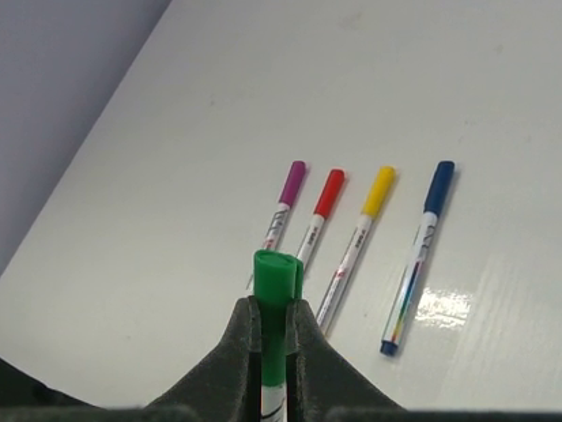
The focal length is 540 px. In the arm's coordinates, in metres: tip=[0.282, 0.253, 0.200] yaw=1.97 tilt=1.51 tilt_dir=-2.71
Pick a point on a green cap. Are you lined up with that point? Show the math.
Green cap: at (278, 274)
Where the gripper would land, going straight down: (275, 311)
Gap right in the image ≈ 0.008 m
Gap up in the image ≈ 0.003 m
Image right, in the arm's axes = (cos(yaw), sin(yaw)) = (cos(1.97), sin(1.97)) = (-0.389, 0.921)
Image up, in the arm's axes = (-sin(yaw), cos(yaw)) = (-0.921, -0.389)
Move = gap right × image right + gap up × image up = 0.008 × (-0.389, 0.921) + 0.003 × (-0.921, -0.389) = (-0.006, 0.006) m
Target = tip + move = (0.282, 0.253) + (-0.006, 0.006) = (0.276, 0.259) m
Length of the move = √((-0.006)² + 0.006²) = 0.008 m
Lined up (within 0.02 m)? 0.008 < 0.02, so yes
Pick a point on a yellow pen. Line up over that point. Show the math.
Yellow pen: at (384, 180)
Where the gripper would land, going straight down: (275, 311)
Gap right in the image ≈ -0.022 m (measured in the arm's xy plane; from this camera angle, the point appears right of the landing spot)
Gap up in the image ≈ 0.199 m
Image right, in the arm's axes = (cos(yaw), sin(yaw)) = (cos(1.97), sin(1.97)) = (-0.389, 0.921)
Image up, in the arm's axes = (-sin(yaw), cos(yaw)) = (-0.921, -0.389)
Move = gap right × image right + gap up × image up = -0.022 × (-0.389, 0.921) + 0.199 × (-0.921, -0.389) = (-0.175, -0.098) m
Target = tip + move = (0.282, 0.253) + (-0.175, -0.098) = (0.107, 0.155) m
Length of the move = √((-0.175)² + (-0.098)²) = 0.201 m
Lined up before the move (within 0.02 m)? 0.201 ≥ 0.02, so no
